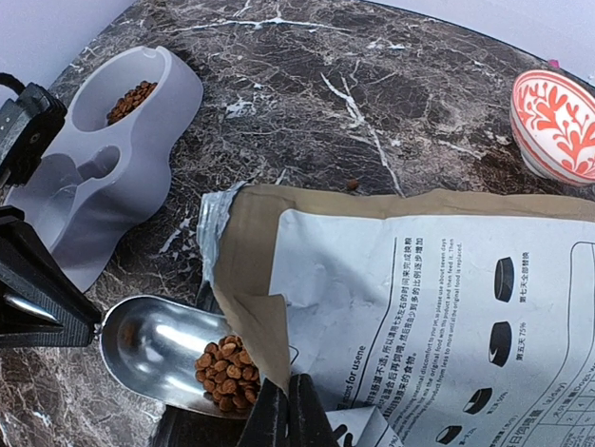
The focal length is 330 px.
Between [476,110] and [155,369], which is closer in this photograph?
[155,369]

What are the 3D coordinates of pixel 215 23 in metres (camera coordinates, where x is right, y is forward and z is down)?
(-0.114, 0.389, -0.282)

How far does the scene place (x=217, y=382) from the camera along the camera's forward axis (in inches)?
6.18

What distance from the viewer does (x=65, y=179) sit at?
287 millimetres

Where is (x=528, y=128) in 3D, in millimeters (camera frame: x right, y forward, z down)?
(175, 196, -70)

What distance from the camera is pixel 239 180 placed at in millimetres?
278

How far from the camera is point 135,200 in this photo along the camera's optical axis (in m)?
0.26

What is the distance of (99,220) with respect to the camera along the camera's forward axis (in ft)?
0.81

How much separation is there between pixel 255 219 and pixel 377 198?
2.37 inches

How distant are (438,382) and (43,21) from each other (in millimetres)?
706

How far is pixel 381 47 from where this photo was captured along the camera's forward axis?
325 mm

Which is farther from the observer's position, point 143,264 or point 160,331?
point 143,264

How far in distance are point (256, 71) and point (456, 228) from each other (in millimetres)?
286

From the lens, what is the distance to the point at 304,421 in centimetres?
6.7

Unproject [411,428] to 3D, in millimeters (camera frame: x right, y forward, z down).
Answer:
(48, 113, 86)

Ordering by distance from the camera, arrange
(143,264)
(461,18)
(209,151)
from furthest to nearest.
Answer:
1. (461,18)
2. (209,151)
3. (143,264)

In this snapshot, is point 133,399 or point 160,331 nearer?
point 160,331

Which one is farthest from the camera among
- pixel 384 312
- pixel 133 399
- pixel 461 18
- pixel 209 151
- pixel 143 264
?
pixel 461 18

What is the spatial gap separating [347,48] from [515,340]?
1.090ft

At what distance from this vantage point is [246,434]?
62 mm

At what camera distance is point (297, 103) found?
304 millimetres

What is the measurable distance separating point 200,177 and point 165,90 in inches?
3.70

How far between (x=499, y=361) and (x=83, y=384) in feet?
1.01
